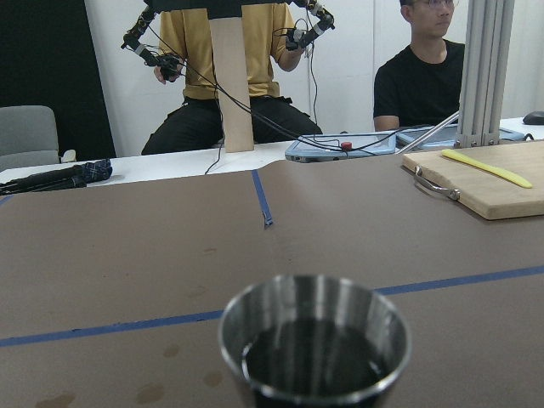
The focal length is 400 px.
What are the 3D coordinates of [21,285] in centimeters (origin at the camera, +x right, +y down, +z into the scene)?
(-23.8, 7.5, 37.3)

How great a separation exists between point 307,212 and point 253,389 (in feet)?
1.045

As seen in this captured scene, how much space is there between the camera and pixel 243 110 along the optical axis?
122.7cm

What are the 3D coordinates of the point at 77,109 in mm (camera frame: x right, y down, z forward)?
(-1096, -547, 2224)

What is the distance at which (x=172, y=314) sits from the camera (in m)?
0.313

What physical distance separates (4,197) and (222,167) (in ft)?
1.838

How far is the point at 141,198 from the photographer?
1.919 feet

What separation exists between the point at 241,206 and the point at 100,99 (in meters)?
2.038

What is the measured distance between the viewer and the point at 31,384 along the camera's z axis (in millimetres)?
253

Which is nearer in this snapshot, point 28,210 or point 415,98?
point 28,210

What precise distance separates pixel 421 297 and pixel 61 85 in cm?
237.7

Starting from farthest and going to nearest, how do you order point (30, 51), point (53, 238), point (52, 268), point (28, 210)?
point (30, 51) > point (28, 210) > point (53, 238) > point (52, 268)

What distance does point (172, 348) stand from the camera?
10.83 inches

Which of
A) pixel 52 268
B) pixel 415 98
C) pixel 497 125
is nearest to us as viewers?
pixel 52 268

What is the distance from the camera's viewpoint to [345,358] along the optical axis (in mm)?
226

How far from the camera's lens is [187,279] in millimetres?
361

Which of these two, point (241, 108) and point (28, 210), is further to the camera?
point (241, 108)

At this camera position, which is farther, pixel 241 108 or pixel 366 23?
pixel 366 23

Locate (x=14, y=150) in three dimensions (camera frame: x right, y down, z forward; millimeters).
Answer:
(-1386, -302, 2119)

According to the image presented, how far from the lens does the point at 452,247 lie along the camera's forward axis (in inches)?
14.81

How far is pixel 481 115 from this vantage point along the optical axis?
666 mm

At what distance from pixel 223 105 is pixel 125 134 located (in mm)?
1456
